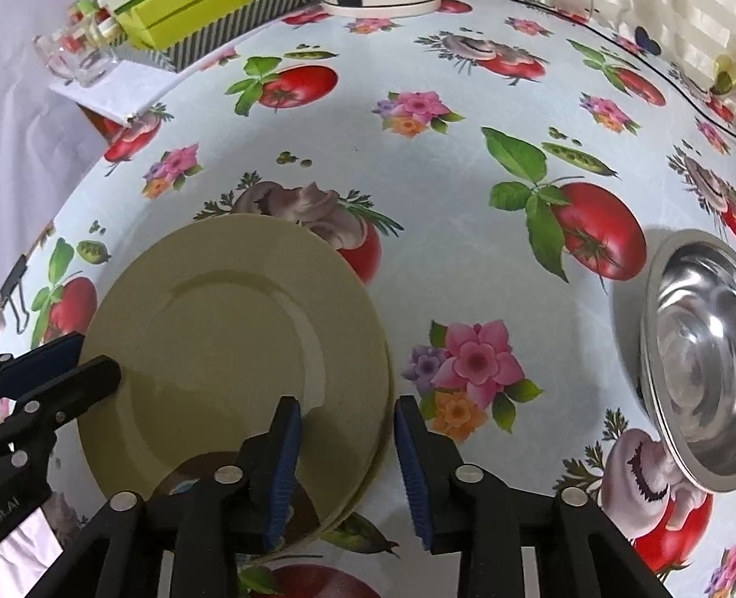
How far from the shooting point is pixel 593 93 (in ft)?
0.747

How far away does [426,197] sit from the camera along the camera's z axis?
18.9 cm

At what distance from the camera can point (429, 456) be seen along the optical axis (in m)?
0.086

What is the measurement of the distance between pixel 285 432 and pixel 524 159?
20.2 cm

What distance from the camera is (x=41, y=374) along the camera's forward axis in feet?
0.375

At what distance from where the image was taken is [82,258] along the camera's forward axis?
0.206 metres

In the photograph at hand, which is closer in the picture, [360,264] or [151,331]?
[151,331]

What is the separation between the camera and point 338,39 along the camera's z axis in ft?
0.924

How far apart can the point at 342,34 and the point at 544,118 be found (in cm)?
21.5

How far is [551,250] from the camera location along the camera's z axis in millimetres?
169

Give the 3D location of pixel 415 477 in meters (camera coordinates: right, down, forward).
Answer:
(0.013, 0.046, 0.084)

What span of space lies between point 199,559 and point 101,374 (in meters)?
0.116

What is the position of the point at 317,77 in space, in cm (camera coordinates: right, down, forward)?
(-3.8, -18.5, 25.2)

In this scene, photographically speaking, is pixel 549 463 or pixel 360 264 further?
pixel 360 264

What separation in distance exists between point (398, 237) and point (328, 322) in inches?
2.75

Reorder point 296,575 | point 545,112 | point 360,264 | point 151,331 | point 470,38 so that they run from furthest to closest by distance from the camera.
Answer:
point 470,38, point 545,112, point 360,264, point 151,331, point 296,575

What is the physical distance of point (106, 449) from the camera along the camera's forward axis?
11.9cm
